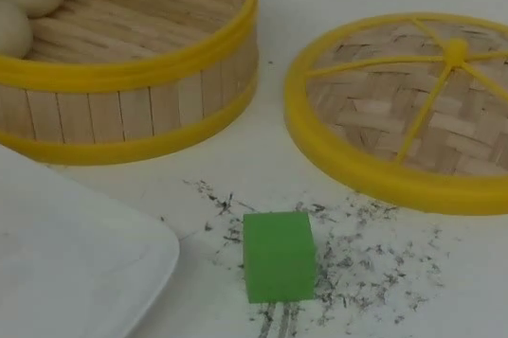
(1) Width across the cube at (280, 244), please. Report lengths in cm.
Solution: 3.6 centimeters.
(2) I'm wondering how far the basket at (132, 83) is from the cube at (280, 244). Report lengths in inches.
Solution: 5.8 inches.
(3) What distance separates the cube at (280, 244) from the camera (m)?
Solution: 0.436 meters.
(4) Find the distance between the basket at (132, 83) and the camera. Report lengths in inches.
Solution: 19.8 inches.
